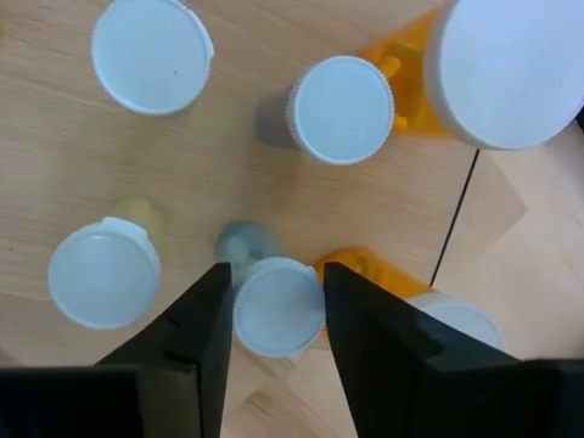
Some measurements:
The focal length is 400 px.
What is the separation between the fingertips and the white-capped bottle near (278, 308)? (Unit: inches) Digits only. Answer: 0.3
